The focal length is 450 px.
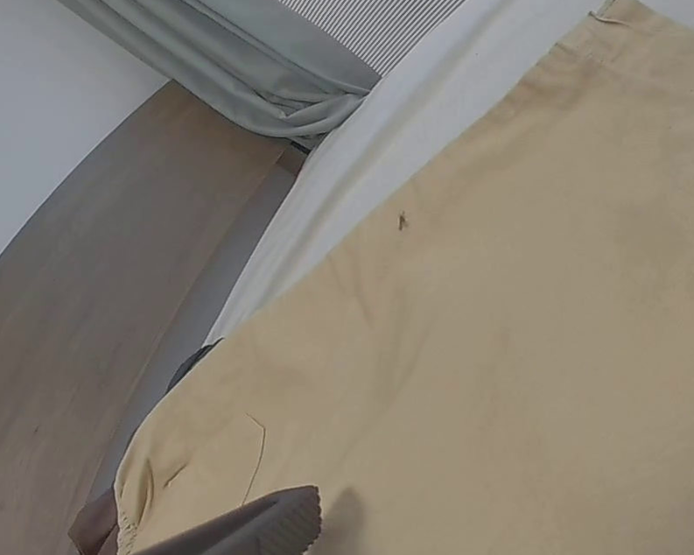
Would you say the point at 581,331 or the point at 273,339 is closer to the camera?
the point at 581,331

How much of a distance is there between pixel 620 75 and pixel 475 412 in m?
0.14

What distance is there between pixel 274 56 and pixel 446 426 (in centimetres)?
121.9

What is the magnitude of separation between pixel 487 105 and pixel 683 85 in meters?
0.17

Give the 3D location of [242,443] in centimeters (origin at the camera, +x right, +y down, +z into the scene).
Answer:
(-6.0, 8.9, 25.3)

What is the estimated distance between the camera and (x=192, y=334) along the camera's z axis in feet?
3.40

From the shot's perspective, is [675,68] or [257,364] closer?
[675,68]

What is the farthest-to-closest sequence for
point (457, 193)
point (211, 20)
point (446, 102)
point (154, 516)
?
point (211, 20) > point (446, 102) > point (154, 516) > point (457, 193)

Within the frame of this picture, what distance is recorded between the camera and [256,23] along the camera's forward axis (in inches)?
43.61

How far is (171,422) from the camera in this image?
31.5 centimetres

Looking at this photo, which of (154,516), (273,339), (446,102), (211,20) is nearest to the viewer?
(273,339)

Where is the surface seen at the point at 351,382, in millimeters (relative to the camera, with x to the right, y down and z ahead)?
(1, 41, 180)

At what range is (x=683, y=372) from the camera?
6.6cm

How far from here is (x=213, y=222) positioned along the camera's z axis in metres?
1.17

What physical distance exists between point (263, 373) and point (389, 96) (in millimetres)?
611

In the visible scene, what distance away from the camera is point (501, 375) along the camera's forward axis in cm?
10.8

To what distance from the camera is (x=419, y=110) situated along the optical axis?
43.7cm

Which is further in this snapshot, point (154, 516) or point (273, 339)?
point (154, 516)

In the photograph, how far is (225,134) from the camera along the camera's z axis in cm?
127.1

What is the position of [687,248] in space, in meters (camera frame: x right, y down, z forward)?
(0.072, -0.006, 0.078)

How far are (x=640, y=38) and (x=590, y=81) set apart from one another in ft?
0.10

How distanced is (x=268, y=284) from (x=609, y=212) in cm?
53.0

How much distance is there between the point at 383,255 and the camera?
0.22 m
